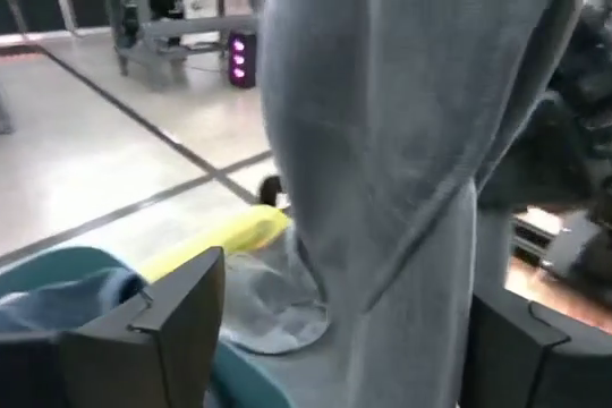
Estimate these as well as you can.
The teal bin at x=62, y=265 — how far ahead of the fingertips along the approach axis?
About 186 mm.
distance left right from fingers to the teal bin?
That's 222 mm left.
